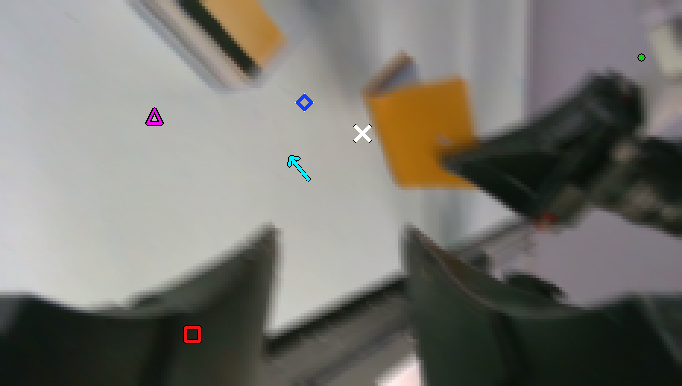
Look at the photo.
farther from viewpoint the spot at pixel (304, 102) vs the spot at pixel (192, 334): spot at pixel (304, 102)
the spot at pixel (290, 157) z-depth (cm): 34.3
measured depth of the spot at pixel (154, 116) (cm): 26.0
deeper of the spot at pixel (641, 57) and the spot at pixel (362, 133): spot at pixel (641, 57)
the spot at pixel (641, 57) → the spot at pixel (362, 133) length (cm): 53.5
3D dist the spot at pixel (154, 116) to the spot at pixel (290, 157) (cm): 12.5
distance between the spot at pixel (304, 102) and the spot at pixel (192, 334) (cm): 30.5
